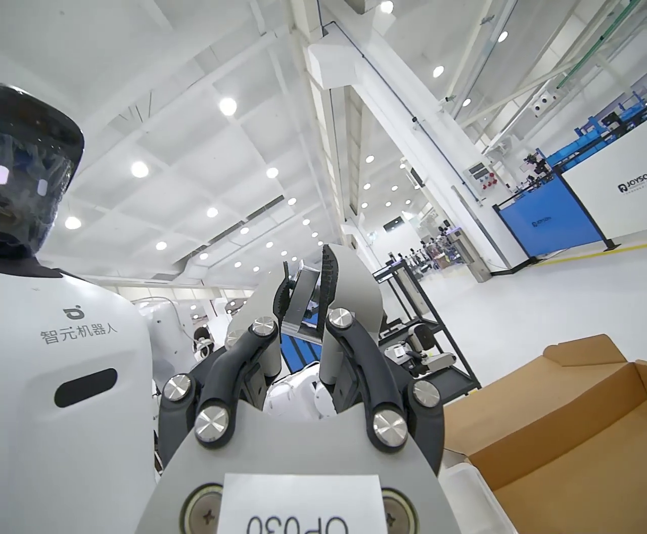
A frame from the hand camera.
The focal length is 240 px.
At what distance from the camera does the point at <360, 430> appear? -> 0.06 meters, roughly.
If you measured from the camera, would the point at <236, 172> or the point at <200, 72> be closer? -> The point at <200, 72> is closer to the camera.
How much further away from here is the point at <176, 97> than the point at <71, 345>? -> Roughly 2.42 meters farther from the camera.
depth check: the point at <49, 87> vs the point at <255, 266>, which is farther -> The point at <255, 266> is deeper.
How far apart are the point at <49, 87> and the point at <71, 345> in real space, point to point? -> Estimated: 3.22 meters.
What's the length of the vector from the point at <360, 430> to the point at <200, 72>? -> Around 3.57 meters.
